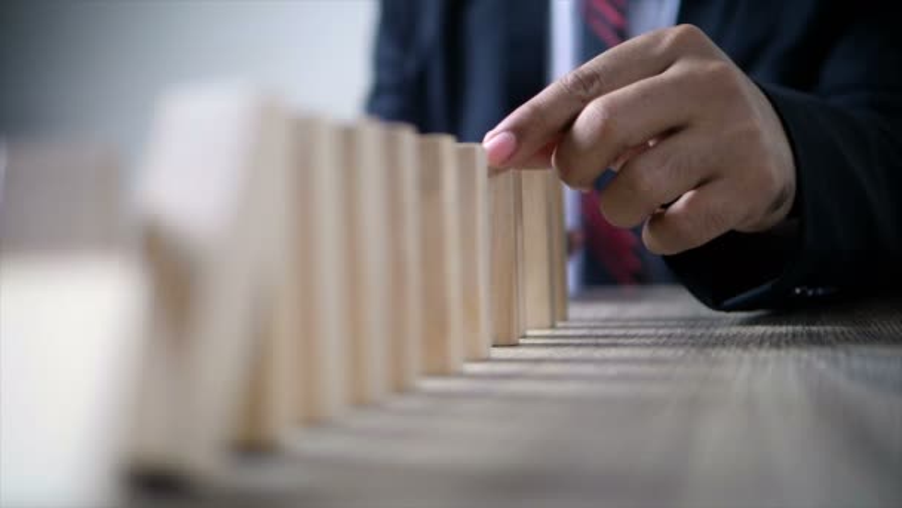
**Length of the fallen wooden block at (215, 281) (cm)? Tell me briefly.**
7.3 cm, roughly.

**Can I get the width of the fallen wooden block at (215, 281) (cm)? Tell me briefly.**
About 2.7 cm across.

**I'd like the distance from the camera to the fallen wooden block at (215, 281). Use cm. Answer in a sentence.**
Its depth is about 22.2 cm.

